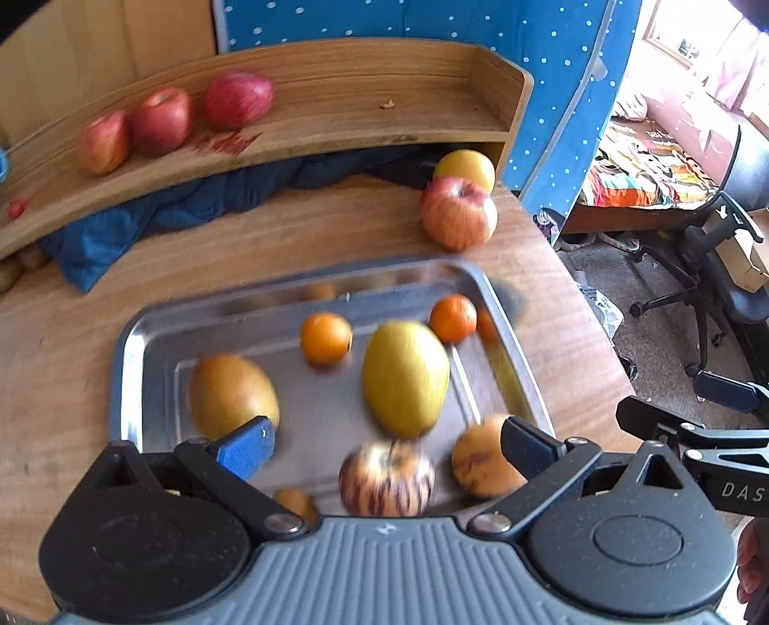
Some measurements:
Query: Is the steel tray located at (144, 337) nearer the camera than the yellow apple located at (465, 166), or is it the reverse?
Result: That would be the steel tray.
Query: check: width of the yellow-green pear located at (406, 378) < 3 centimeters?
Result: No.
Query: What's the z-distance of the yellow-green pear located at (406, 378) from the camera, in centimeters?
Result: 19.7 centimeters or so.
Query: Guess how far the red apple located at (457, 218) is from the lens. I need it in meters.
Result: Looks like 0.270 meters.
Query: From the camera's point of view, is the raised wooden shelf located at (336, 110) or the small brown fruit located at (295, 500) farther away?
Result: The raised wooden shelf is deeper.
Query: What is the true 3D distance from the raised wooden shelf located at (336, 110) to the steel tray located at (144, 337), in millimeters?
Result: Roughly 276 millimeters.
